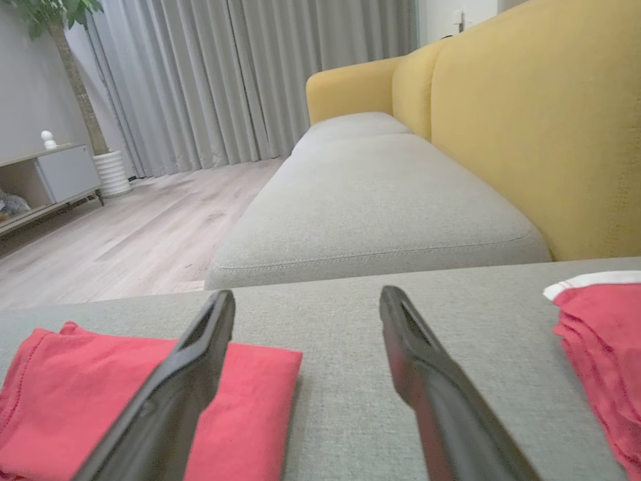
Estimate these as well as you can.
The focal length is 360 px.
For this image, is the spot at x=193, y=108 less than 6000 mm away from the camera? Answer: Yes
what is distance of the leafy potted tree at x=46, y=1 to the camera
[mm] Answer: Approximately 2557 mm
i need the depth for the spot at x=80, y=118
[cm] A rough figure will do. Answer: Approximately 306 cm
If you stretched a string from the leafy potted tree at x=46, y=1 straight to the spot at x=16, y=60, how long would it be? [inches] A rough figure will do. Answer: Approximately 19 in
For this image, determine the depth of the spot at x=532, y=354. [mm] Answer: Approximately 246 mm
